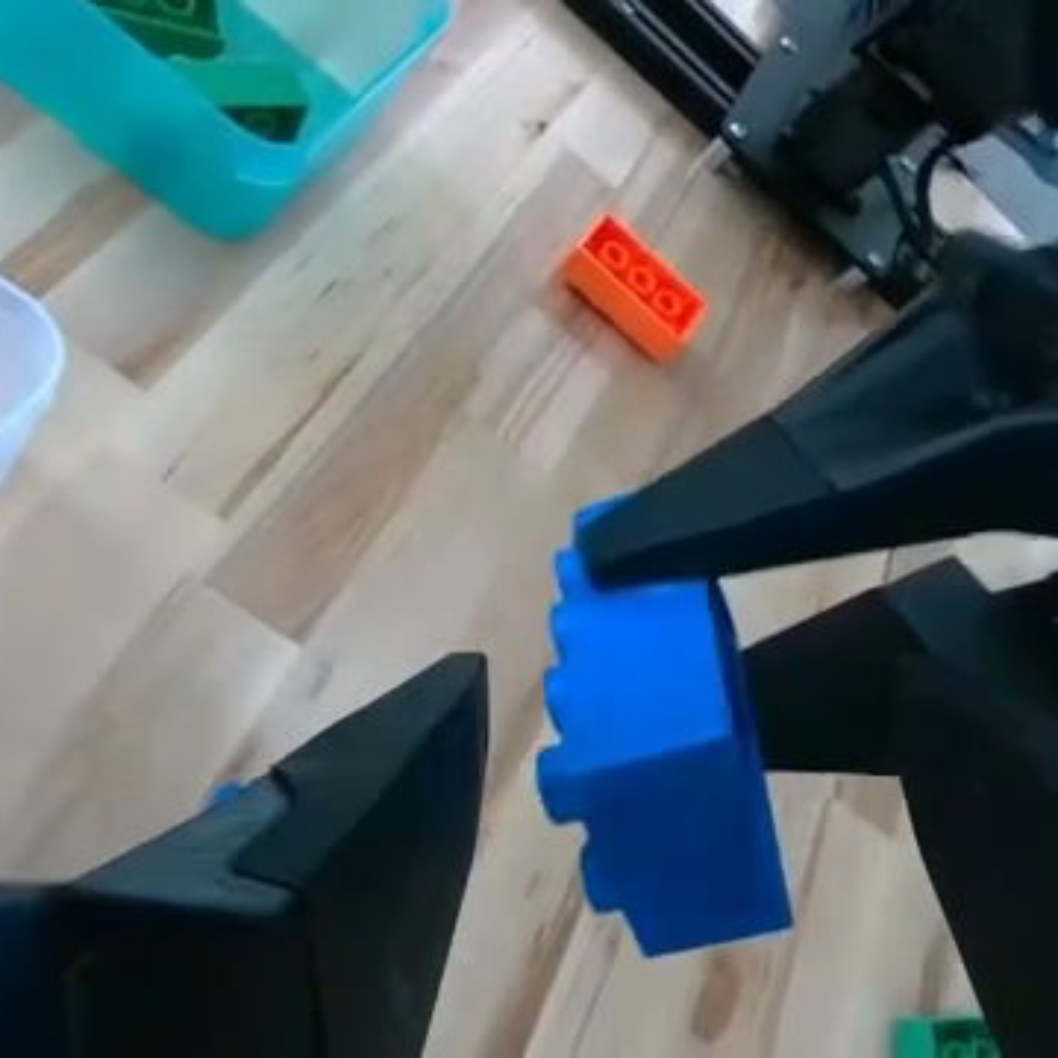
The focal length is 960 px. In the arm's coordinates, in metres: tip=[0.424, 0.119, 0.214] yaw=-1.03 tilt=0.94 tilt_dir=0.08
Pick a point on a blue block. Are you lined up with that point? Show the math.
Blue block: at (650, 774)
Spot straight below the gripper: (657, 724)
Offset right in the image ≈ 0.001 m
Offset up in the image ≈ -0.005 m
Image right, in the arm's axes = (cos(yaw), sin(yaw)) = (cos(-1.03), sin(-1.03)) = (0.515, -0.857)
Image up, in the arm's axes = (-sin(yaw), cos(yaw)) = (0.857, 0.515)
Move = offset right · image right + offset up · image up = 0.001 · (0.515, -0.857) + (-0.005) · (0.857, 0.515) = (-0.004, -0.003) m
Goal = tip + move = (0.424, 0.119) + (-0.004, -0.003) = (0.420, 0.116) m
Length of the move = √((-0.004)² + (-0.003)²) = 0.005 m
Lined up (within 0.02 m)? 0.005 < 0.02, so yes
